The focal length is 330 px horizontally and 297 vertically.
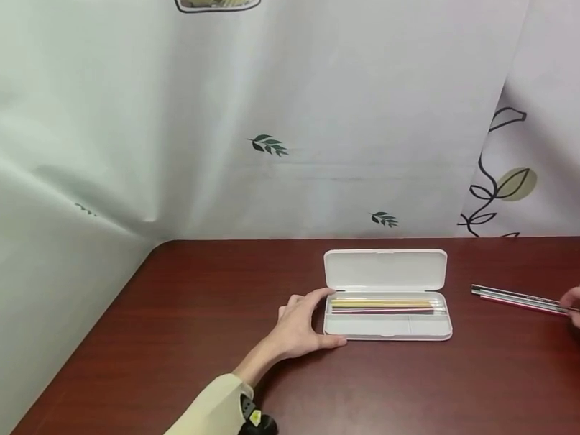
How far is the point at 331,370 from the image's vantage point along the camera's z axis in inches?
19.15

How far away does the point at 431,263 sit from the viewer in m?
0.522

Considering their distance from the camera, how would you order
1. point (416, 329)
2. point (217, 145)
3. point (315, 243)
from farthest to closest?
point (315, 243) > point (217, 145) > point (416, 329)

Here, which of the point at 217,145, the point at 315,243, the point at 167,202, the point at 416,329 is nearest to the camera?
the point at 416,329

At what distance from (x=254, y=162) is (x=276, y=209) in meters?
0.127

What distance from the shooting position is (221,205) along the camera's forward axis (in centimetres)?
68.6

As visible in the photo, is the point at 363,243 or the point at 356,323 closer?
the point at 356,323

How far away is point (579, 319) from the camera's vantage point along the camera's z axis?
413mm

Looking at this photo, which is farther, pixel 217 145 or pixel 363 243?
pixel 363 243

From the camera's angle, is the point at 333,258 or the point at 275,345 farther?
the point at 333,258

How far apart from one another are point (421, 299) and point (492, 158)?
0.973ft

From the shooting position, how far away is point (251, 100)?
1.683 ft

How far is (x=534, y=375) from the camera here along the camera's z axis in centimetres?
41.6

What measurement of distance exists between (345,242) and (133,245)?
1.415 feet

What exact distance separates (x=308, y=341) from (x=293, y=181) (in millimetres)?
301

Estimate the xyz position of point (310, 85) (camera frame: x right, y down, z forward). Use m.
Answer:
(0.030, -0.211, 0.477)

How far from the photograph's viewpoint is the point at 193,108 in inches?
20.88

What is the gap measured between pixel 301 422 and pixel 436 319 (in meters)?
0.256

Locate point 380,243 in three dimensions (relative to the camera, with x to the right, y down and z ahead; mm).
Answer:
(204, 67, 726)

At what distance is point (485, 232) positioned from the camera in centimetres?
63.7

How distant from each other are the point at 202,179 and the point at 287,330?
0.338 m

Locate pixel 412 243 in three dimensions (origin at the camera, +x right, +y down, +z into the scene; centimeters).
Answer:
(27.2, 6.6, 70.4)

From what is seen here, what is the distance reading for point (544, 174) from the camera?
20.55 inches
